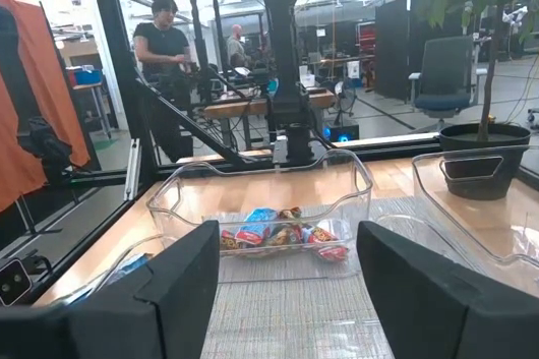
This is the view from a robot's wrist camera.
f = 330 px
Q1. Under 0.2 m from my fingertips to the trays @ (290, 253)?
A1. no

